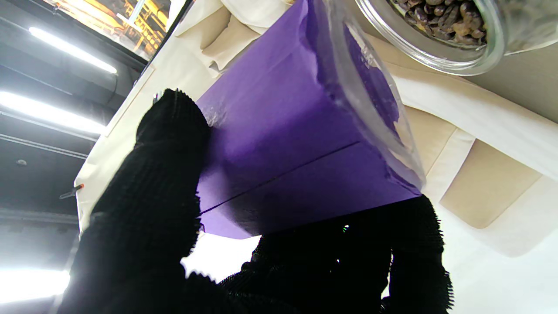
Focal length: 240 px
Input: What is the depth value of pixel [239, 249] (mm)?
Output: 528 mm
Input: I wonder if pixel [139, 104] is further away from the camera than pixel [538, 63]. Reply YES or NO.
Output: YES
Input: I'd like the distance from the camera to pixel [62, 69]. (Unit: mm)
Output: 2933 mm
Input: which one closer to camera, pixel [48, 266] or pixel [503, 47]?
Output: pixel [503, 47]
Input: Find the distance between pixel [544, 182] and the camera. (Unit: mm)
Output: 308 mm
